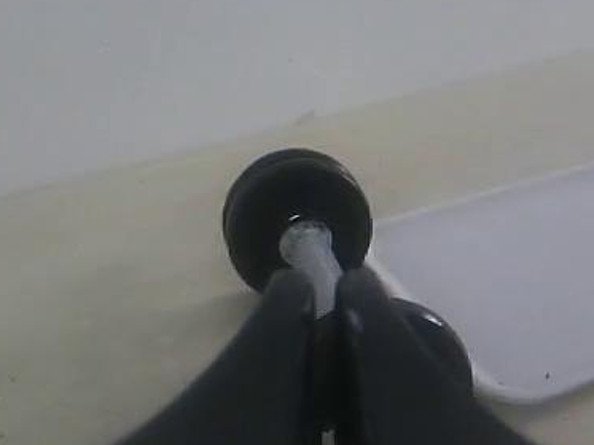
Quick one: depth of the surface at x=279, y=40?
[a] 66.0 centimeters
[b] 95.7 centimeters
a

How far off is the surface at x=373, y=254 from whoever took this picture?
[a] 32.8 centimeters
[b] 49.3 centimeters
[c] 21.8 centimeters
b

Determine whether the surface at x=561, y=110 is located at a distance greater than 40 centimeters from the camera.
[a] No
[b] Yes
b

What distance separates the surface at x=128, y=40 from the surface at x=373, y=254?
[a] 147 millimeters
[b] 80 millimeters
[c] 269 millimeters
c

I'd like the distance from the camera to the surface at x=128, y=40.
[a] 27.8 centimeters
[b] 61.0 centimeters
b

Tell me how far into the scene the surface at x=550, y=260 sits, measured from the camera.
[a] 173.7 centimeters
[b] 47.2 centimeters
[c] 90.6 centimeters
b

